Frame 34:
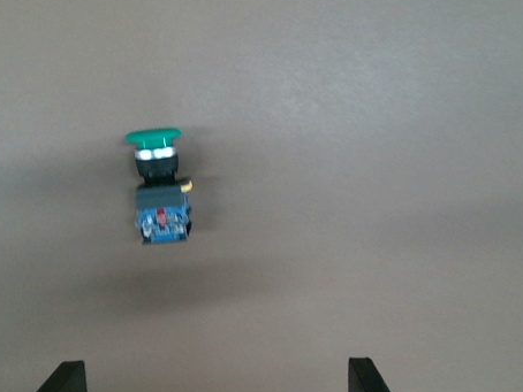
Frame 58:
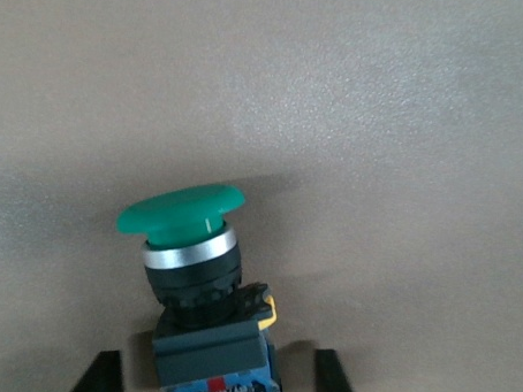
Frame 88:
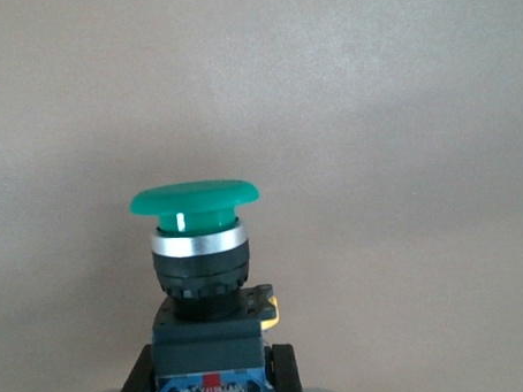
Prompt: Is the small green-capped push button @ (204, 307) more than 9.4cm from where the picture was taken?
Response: Yes

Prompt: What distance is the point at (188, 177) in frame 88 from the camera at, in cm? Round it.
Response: Approximately 26cm

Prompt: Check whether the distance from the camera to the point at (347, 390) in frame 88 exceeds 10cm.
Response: Yes

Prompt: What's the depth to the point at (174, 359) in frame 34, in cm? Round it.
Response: Approximately 35cm

